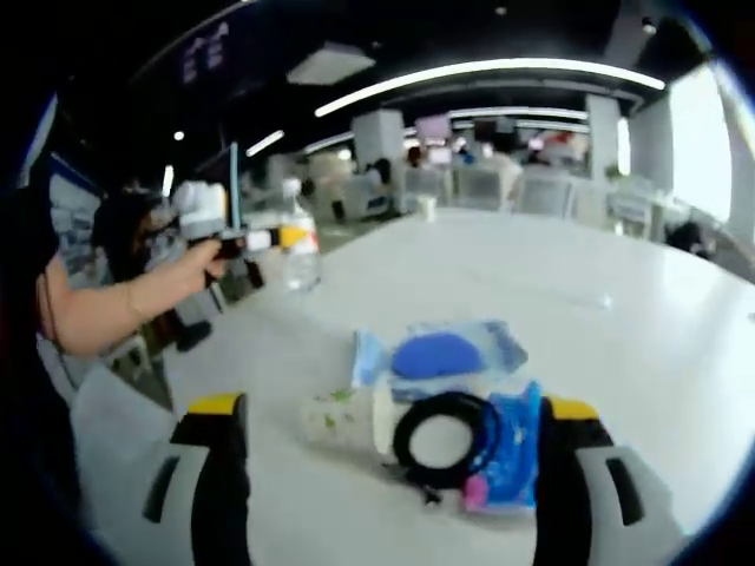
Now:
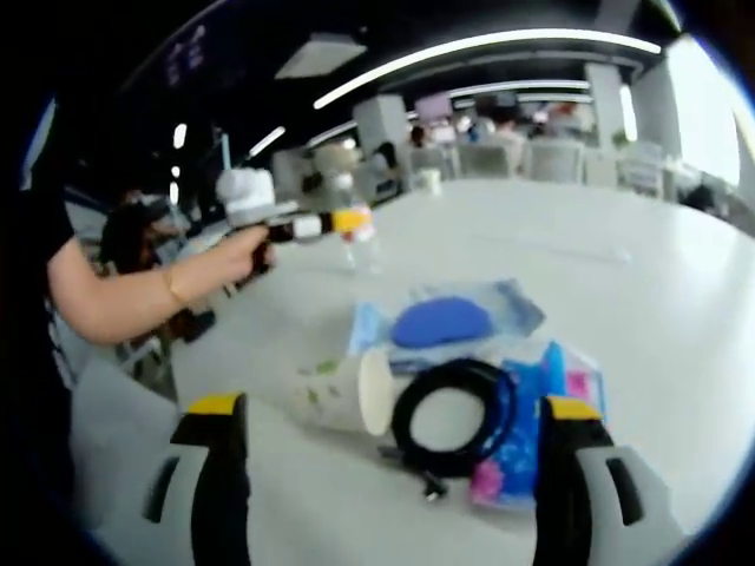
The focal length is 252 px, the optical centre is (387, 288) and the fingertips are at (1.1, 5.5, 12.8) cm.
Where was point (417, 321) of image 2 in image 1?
[414, 353]
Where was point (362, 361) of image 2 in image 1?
[375, 393]
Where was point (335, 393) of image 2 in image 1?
[350, 419]
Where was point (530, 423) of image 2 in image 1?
[510, 447]
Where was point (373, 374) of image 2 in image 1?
[381, 403]
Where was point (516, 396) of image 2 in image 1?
[500, 424]
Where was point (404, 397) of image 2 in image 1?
[403, 421]
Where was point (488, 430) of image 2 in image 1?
[476, 451]
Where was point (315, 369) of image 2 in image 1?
[330, 397]
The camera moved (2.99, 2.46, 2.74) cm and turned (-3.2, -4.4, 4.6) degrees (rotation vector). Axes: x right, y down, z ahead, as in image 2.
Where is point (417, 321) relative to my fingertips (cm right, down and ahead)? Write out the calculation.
Match in image 1: (414, 353)
Lens distortion: small
Corrected for the turn = (414, 353) rotated by (3.2, 4.4, -4.6) degrees = (438, 336)
Shift in x = 438 - 417 = 21 px
Pixels from centre = 438 - 387 = 51 px
Depth = (focal length · move right - pixels from centre · move ahead) / shift = (252 · 2.99 - 51 · 2.74) / 21 = (753.48 - 139.74) / 21 = 613.74 / 21 = 29.2 cm
Right of the camera = (x - centre x) · depth / focal length = (417 - 387) · 29.2 / 252 = 3.5 cm
Down from the camera = (y - centre y) · depth / focal length = (321 - 288) · 29.2 / 252 = 3.8 cm
From the fingertips = (right, down, depth) - fingertips = (3.5, 3.8, 29.2) - (1.1, 5.5, 12.8) = (2.4, -1.7, 16.4) cm
Between the fingers? no
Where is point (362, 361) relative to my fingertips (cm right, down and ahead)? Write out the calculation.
Match in image 1: (375, 393)
Lens distortion: small
Corrected for the turn = (375, 393) rotated by (3.2, 4.4, -4.6) degrees = (402, 377)
Shift in x = 402 - 362 = 40 px
Pixels from centre = 402 - 387 = 15 px
Depth = (focal length · move right - pixels from centre · move ahead) / shift = (252 · 2.99 - 15 · 2.74) / 40 = (753.48 - 41.1) / 40 = 712.38 / 40 = 17.8 cm
Right of the camera ≈ -1.8 cm
Down from the camera ≈ 5.4 cm
From the fingertips = (right, down, depth) - fingertips = (-1.8, 5.4, 17.8) - (1.1, 5.5, 12.8) = (-2.9, -0.1, 5.0) cm
Between the fingers? no
